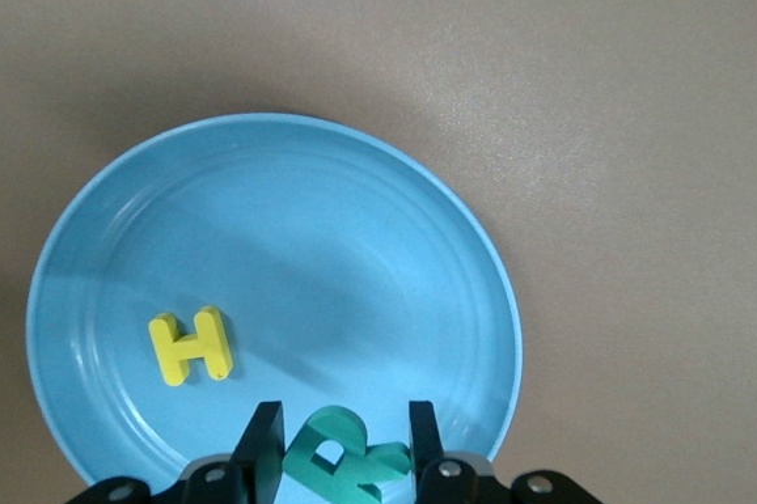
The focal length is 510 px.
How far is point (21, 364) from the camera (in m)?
0.23
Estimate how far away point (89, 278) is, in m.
0.21
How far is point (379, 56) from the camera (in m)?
0.20
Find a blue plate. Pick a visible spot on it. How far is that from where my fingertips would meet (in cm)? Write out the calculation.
Where the fingertips would meet: at (345, 426), depth ≈ 16.4 cm
Blue plate: at (356, 282), depth ≈ 21.6 cm
Ahead = object depth - fingertip depth = 21.6 - 16.4 = 5.2 cm
Right of the fingertips ≈ 0.1 cm
Down from the fingertips ≈ -4.3 cm
Distance = √(ahead² + right² + down²) = √(5.2² + 0.1² + (-4.3)²) = 6.7 cm
